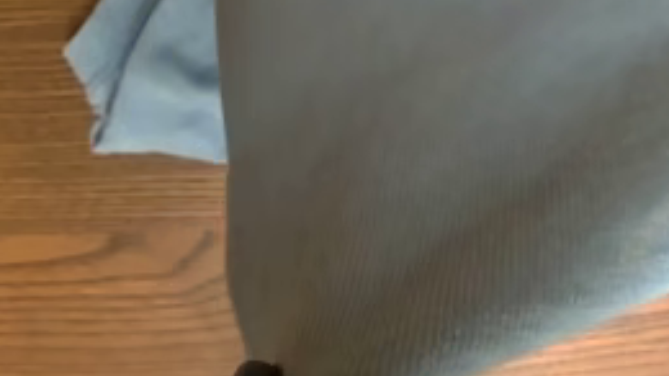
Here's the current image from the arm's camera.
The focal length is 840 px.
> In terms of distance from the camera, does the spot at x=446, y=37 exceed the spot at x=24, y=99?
nope
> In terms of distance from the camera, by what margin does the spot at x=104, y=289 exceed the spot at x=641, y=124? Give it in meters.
0.116 metres
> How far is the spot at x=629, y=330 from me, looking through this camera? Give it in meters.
0.351 metres
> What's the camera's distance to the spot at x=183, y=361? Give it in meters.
0.373 metres
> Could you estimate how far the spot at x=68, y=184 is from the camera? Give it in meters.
0.326 metres
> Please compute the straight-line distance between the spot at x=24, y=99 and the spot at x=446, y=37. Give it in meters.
0.163 metres
